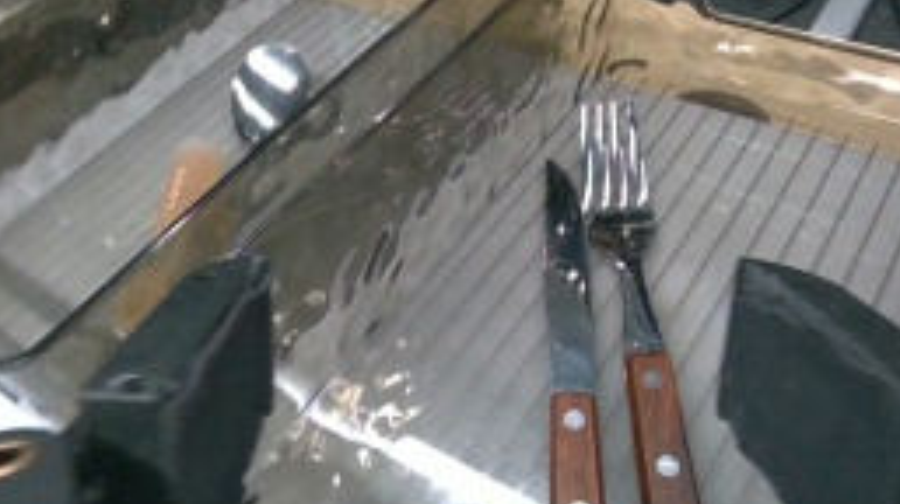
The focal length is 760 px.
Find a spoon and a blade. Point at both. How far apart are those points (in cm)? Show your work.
Spoon: at (271, 82), depth ≈ 31.6 cm
Blade: at (565, 250), depth ≈ 25.7 cm
Offset in the image plane ≈ 13.1 cm
Depth offset = 31.6 − 25.7 = 5.9 cm
Total distance = √(offset in the image plane² + depth offset²) = √(13.1² + 5.9²) = 14.4 cm
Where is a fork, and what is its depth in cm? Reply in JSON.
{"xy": [618, 183], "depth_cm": 27.9}
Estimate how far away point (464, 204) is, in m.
0.27
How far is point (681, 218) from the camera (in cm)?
26.7
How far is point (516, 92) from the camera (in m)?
0.27
